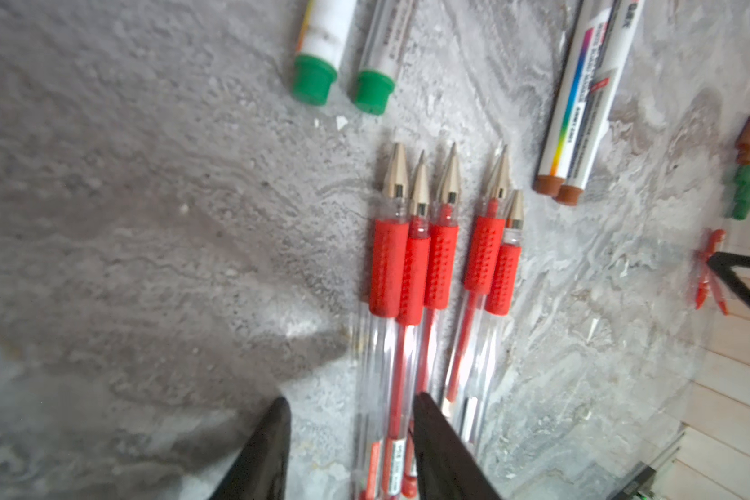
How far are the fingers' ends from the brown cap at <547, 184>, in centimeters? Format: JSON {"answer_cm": 11.6}
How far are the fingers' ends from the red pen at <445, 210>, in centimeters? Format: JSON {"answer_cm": 6.7}
